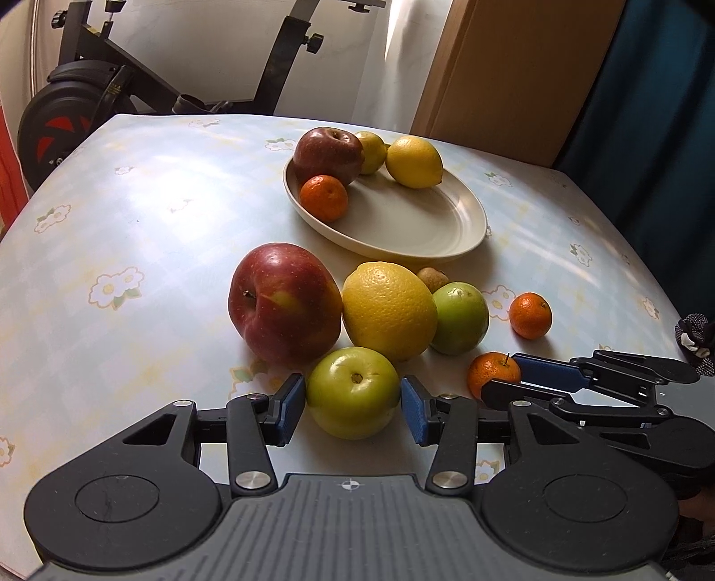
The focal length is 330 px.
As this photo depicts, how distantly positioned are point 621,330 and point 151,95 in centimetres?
101.0

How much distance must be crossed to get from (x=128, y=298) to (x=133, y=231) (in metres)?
0.074

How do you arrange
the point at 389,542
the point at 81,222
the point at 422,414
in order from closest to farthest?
the point at 389,542, the point at 422,414, the point at 81,222

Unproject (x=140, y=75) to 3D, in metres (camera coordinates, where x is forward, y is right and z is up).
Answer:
(0.542, -0.510, 0.549)

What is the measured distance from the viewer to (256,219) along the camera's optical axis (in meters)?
0.270

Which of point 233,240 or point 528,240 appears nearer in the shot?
point 233,240

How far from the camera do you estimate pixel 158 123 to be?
37.2 centimetres

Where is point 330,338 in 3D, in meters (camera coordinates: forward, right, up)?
(0.176, -0.011, -0.019)

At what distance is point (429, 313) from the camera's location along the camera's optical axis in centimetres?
18.6

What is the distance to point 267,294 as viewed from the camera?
0.156m

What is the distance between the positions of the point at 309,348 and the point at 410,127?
1.879 feet

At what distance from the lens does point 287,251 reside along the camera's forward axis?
16.9cm

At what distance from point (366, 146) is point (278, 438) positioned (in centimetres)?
29.6

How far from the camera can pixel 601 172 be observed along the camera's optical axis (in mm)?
527

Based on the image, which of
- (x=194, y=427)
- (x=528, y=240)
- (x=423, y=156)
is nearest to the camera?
(x=194, y=427)

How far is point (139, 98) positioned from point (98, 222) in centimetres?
65.6

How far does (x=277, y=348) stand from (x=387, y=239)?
0.511ft

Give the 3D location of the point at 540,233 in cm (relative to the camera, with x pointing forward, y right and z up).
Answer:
(36.4, 23.7, 8.7)

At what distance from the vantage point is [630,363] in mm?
164

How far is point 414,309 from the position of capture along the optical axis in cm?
17.9

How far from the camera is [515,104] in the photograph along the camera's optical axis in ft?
1.538

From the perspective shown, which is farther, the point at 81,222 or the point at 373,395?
the point at 81,222

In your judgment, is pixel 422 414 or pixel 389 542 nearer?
pixel 389 542
